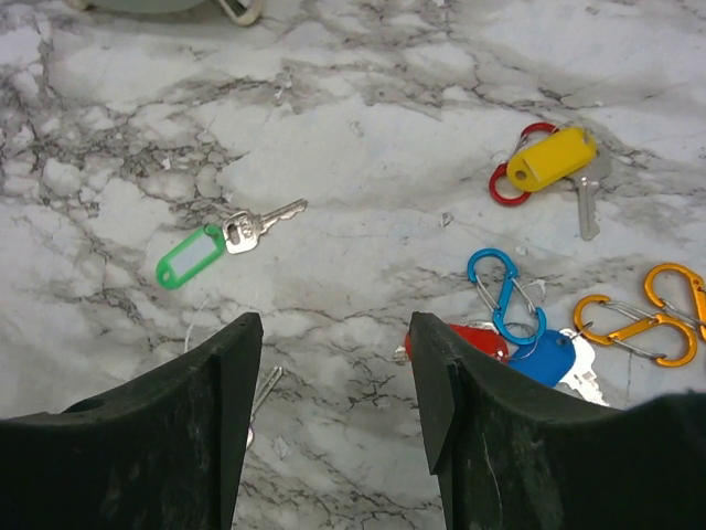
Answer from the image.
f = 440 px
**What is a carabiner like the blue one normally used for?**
It is used to clip things such as keys together or onto a bag or belt loop.

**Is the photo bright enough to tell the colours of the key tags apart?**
Yes, the lighting is good enough to see the tag colours clearly.

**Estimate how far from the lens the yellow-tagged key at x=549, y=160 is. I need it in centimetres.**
21.8 cm.

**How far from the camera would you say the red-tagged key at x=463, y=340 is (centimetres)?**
11.3 cm.

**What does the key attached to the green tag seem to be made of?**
Silver-coloured metal

